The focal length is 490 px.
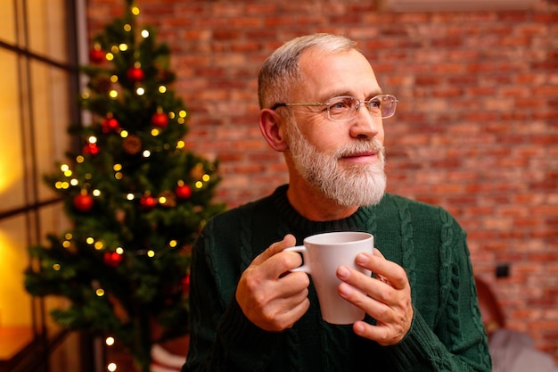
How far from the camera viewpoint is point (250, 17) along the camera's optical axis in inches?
123

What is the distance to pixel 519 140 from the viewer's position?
319cm

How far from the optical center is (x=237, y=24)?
312 centimetres

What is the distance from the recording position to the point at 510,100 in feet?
10.4

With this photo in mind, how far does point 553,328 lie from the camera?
3.28m

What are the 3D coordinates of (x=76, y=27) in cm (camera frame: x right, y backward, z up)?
(-131, -314, 103)

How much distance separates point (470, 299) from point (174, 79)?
5.87 feet

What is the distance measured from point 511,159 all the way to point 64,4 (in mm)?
3050

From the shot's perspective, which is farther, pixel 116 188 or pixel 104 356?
pixel 104 356

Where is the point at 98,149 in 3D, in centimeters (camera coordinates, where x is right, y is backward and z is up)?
(-84, -225, 17)

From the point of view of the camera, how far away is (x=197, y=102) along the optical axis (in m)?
3.18

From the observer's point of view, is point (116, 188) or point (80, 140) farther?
point (80, 140)

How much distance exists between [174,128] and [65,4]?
1.45 m

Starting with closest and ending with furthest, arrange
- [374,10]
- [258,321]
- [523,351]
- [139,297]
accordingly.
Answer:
[258,321]
[139,297]
[523,351]
[374,10]

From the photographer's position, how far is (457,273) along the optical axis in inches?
44.1

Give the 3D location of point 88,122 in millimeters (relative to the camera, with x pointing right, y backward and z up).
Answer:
(-1252, -3197, 416)

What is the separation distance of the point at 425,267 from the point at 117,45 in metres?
1.82

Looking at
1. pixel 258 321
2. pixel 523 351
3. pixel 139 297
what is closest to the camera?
pixel 258 321

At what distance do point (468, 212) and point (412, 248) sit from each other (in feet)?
7.52

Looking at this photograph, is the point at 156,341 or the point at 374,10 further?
the point at 374,10

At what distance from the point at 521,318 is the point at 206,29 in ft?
9.28

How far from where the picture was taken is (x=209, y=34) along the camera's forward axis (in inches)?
123

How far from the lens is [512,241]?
10.6ft
